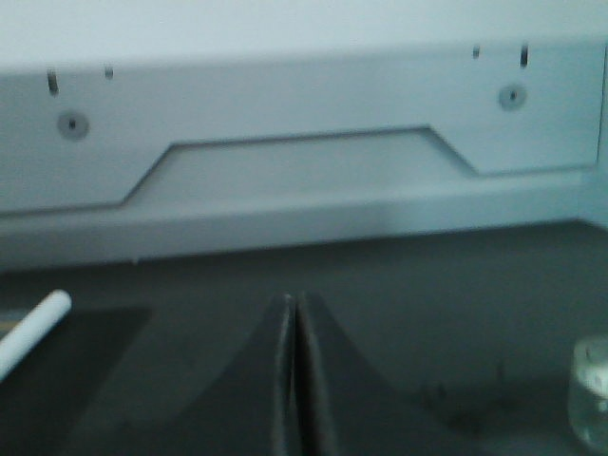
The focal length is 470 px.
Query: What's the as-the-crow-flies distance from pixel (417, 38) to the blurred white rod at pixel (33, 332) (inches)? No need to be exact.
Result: approx. 32 inches
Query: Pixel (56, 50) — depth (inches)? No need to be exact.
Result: approx. 33 inches
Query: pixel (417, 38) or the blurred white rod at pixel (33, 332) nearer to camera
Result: the blurred white rod at pixel (33, 332)
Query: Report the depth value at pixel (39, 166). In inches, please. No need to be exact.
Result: approx. 35 inches
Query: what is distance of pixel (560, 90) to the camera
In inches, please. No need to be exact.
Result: approx. 38 inches
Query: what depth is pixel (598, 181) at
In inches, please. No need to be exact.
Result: approx. 40 inches
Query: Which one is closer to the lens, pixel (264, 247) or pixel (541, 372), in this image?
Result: pixel (541, 372)
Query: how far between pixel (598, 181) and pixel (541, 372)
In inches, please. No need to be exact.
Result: approx. 26 inches
